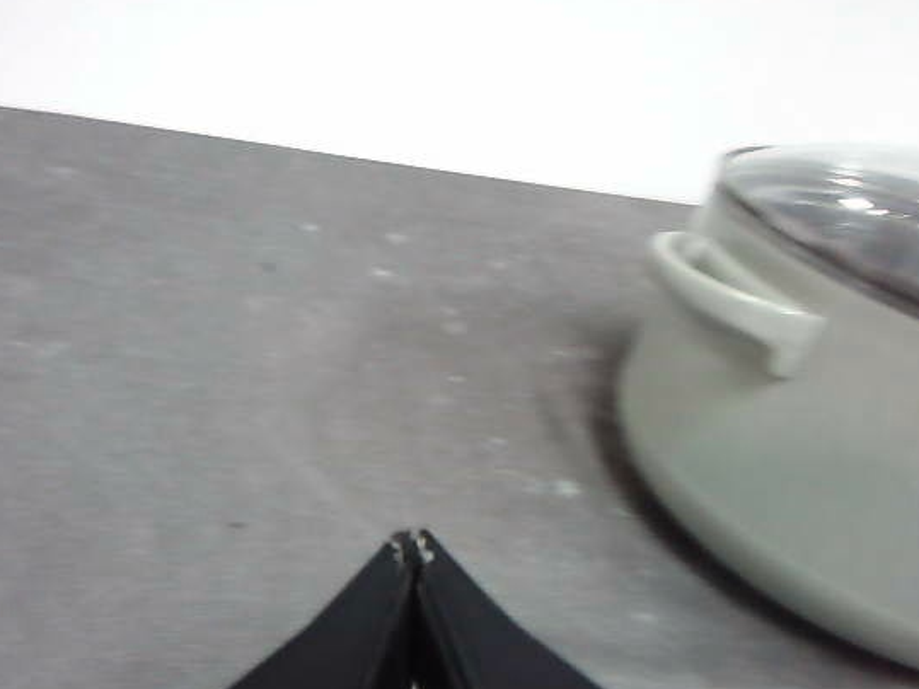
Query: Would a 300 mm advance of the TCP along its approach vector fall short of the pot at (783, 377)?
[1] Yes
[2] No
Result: 2
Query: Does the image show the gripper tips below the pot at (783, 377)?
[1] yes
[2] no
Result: 1
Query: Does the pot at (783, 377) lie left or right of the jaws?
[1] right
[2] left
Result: 1
